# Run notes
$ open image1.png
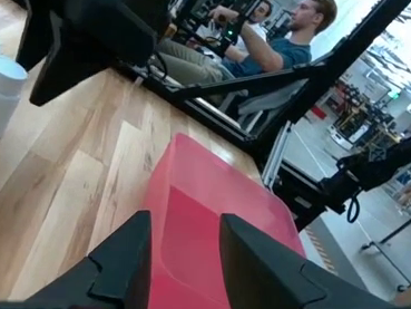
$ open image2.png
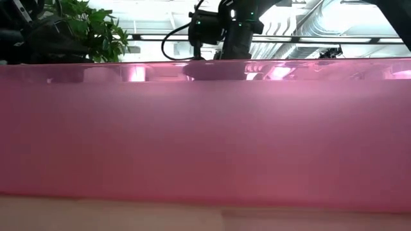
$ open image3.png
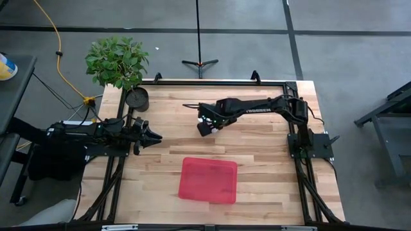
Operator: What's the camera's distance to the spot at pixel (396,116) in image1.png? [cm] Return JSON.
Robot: {"value_cm": 425.5}
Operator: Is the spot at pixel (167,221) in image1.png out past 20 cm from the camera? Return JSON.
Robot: {"value": true}
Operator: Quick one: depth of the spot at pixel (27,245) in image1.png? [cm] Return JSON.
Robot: {"value_cm": 26.6}
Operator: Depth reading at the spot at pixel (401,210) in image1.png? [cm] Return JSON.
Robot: {"value_cm": 426.5}
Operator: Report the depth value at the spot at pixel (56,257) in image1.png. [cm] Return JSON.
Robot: {"value_cm": 27.6}
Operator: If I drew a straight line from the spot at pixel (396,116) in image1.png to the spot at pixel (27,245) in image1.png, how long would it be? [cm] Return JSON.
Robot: {"value_cm": 457.8}
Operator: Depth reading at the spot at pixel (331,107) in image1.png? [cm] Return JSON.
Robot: {"value_cm": 450.6}
